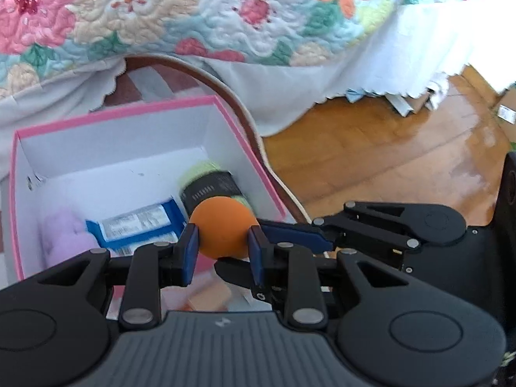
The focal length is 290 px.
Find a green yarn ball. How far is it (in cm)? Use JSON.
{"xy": [204, 169], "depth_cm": 37.2}
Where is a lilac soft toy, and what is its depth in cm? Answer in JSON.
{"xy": [64, 235], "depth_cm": 30.5}
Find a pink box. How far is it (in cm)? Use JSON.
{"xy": [148, 107], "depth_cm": 37.0}
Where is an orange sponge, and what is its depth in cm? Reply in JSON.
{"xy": [222, 230], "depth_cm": 15.3}
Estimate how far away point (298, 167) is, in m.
0.522
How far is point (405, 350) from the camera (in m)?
0.041
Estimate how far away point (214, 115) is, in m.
0.423
